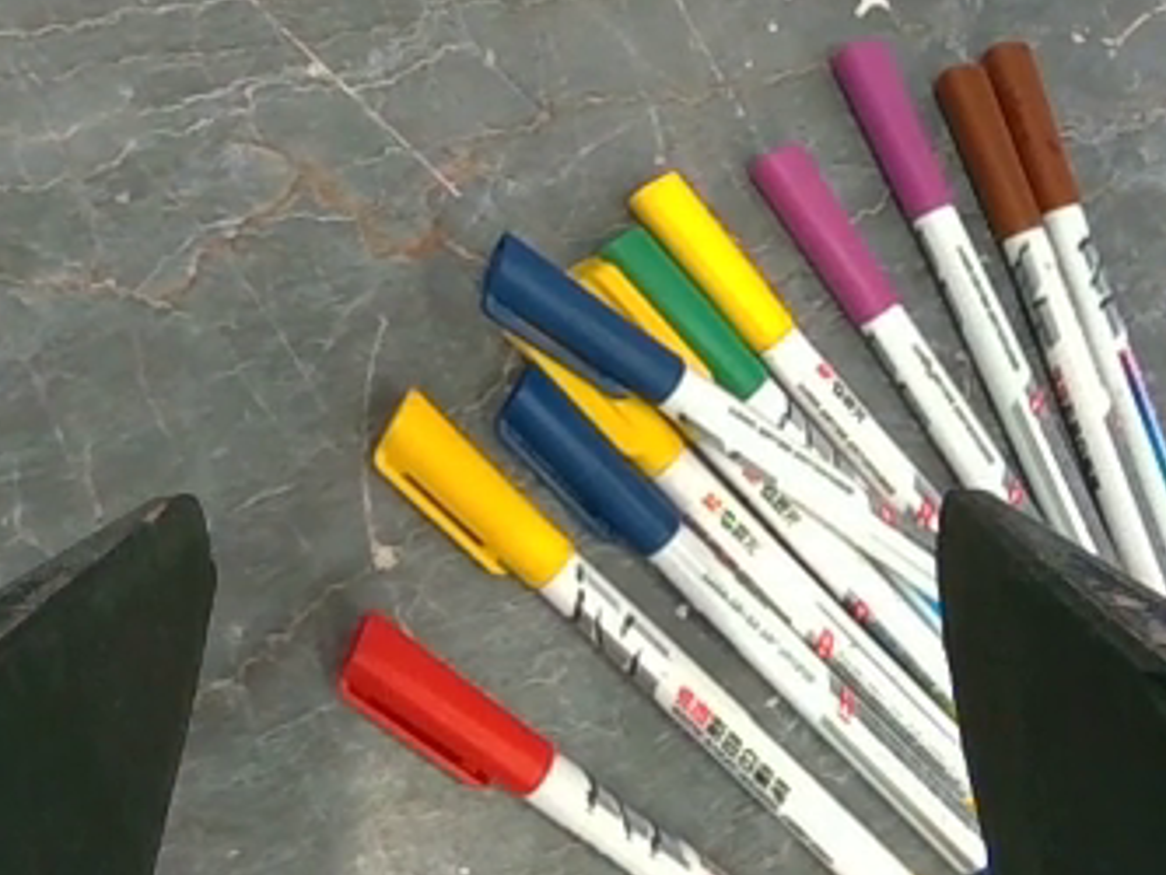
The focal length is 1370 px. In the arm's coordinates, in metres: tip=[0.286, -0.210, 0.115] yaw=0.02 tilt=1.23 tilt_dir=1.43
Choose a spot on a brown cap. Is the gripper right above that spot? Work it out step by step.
Brown cap: pixel (1013, 78)
Going straight down, the gripper lands at: (340, 625)
Error right in the image ≈ 0.152 m
Error up in the image ≈ 0.132 m
Image right, in the arm's axes = (cos(yaw), sin(yaw)) = (cos(0.02), sin(0.02)) = (1.000, 0.020)
Image up, in the arm's axes = (-sin(yaw), cos(yaw)) = (-0.020, 1.000)
Move = error right × image right + error up × image up = 0.152 × (1.000, 0.020) + 0.132 × (-0.020, 1.000) = (0.149, 0.135) m
Target = tip + move = (0.286, -0.210) + (0.149, 0.135) = (0.435, -0.075) m
Length of the move = √(0.149² + 0.135²) = 0.201 m
Lined up (within 0.02 m)? 0.201 ≥ 0.02, so no
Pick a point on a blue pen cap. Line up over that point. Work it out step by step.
Blue pen cap: pixel (540, 421)
Going straight down, the gripper lands at: (340, 625)
Error right in the image ≈ 0.033 m
Error up in the image ≈ 0.036 m
Image right, in the arm's axes = (cos(yaw), sin(yaw)) = (cos(0.02), sin(0.02)) = (1.000, 0.020)
Image up, in the arm's axes = (-sin(yaw), cos(yaw)) = (-0.020, 1.000)
Move = error right × image right + error up × image up = 0.033 × (1.000, 0.020) + 0.036 × (-0.020, 1.000) = (0.032, 0.037) m
Target = tip + move = (0.286, -0.210) + (0.032, 0.037) = (0.318, -0.173) m
Length of the move = √(0.032² + 0.037²) = 0.049 m
Lined up before moving (within 0.02 m)? 0.049 ≥ 0.02, so no
